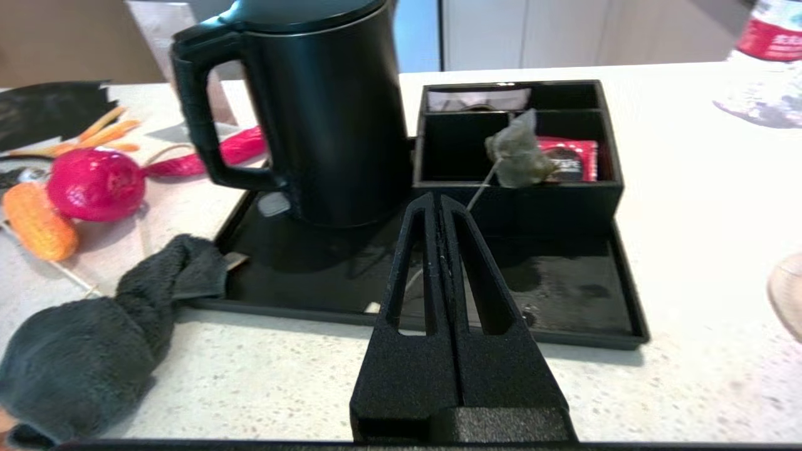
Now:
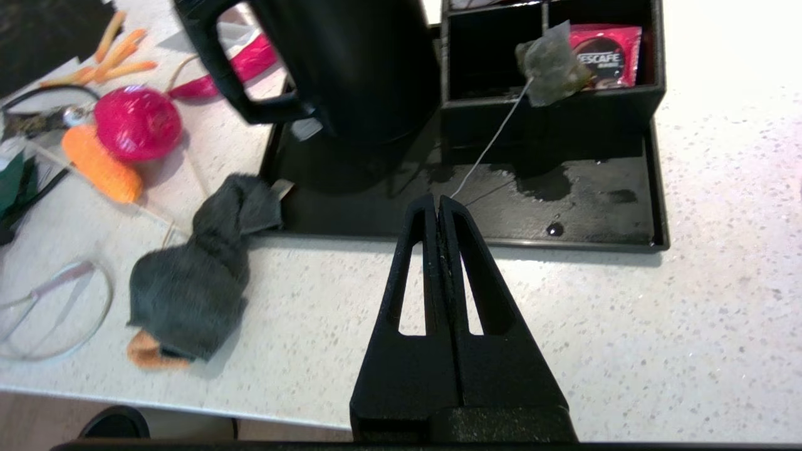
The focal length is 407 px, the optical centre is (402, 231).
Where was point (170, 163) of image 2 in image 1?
[118, 230]
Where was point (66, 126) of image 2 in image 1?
[18, 183]
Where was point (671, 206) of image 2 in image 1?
[644, 305]
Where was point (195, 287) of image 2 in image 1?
[93, 345]
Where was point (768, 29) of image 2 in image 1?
[700, 168]
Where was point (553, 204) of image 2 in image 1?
[523, 295]
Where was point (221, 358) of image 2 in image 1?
out of view
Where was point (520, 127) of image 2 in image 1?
[488, 216]
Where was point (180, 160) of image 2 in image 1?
[130, 228]
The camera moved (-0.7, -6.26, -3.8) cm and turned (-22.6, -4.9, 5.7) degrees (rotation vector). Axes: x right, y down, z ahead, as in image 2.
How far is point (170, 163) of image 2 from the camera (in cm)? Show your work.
In image 1: (118, 230)
Lens distortion: small
Without the rotation = (118, 230) rotated by (22.6, 4.9, -5.7) degrees = (144, 94)
Parallax in y = 94 − 163 = -69 px
Pixels from centre = 94 − 231 = -137 px
Depth = (focal length × move down − pixels from centre × move ahead) / parallax = (407 × (-6.26) − (-137) × (-3.8)) / (-69) = (-2547.82 − 520.6) / (-69) = -3068.42 / (-69) = 44.5 cm
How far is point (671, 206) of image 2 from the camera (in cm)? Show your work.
In image 1: (644, 305)
Lens distortion: small
Without the rotation = (644, 305) rotated by (22.6, 4.9, -5.7) degrees = (698, 113)
Parallax in y = 113 − 206 = -93 px
Pixels from centre = 113 − 231 = -118 px
Depth = (focal length × move down − pixels from centre × move ahead) / parallax = (407 × (-6.26) − (-118) × (-3.8)) / (-93) = (-2547.82 − 448.4) / (-93) = -2996.22 / (-93) = 32.2 cm
